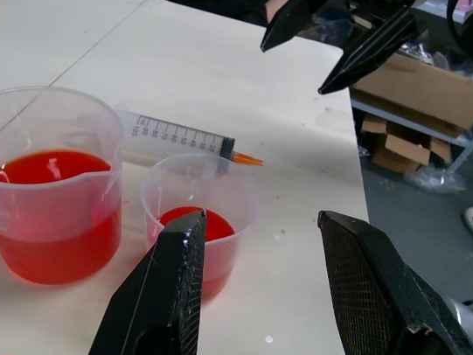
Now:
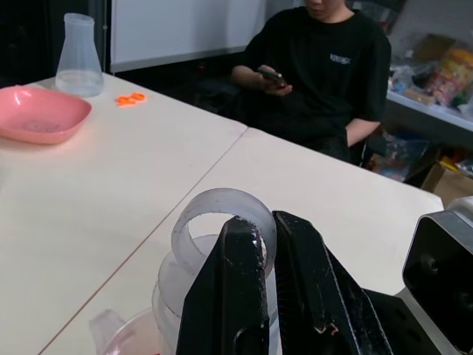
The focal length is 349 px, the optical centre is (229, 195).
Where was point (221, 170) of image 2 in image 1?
[118, 35]
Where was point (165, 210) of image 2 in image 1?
[56, 71]
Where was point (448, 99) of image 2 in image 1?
out of view
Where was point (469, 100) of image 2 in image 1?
out of view
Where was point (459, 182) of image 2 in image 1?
hidden
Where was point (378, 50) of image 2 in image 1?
out of view
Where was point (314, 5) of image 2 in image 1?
out of view
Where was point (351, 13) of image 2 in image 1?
out of view
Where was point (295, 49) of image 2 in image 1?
out of view
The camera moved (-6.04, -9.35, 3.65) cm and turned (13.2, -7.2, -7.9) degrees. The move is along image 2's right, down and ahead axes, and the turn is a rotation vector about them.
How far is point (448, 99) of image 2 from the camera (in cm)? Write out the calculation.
In image 1: out of view, so can't triangulate
Depth: about 145.0 cm
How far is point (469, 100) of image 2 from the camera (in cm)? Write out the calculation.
In image 1: out of view, so can't triangulate
Depth: about 139.5 cm
